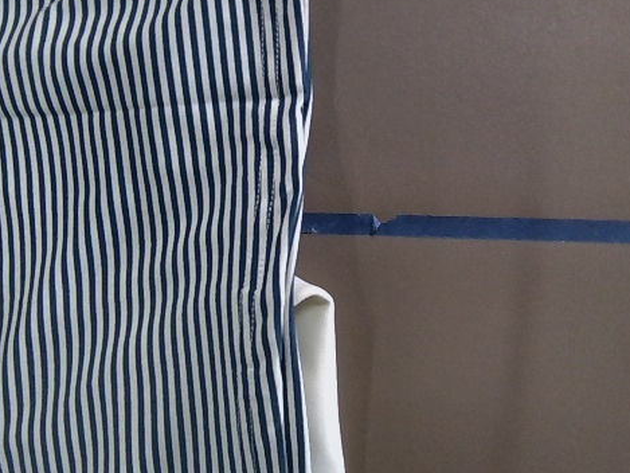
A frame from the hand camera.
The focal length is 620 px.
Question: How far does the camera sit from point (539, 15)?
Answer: 28.0cm.

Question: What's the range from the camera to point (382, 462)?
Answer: 27.8cm.

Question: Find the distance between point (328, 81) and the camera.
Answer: 28.9cm.

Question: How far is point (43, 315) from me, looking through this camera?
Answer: 29.2cm.

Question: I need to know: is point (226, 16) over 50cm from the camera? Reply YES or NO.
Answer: NO.

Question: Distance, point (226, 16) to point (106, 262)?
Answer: 12.6cm.

